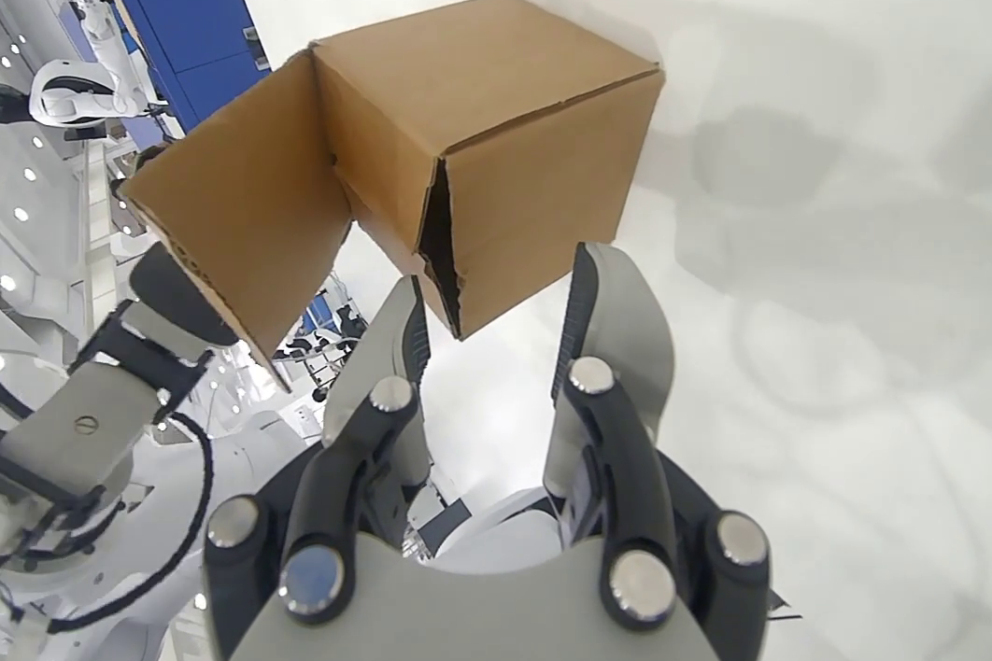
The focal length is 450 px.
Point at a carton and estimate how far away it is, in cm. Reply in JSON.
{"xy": [478, 133], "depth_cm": 10.5}
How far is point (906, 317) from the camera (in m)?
0.113
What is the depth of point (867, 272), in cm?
11.6
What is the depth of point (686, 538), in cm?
6.9
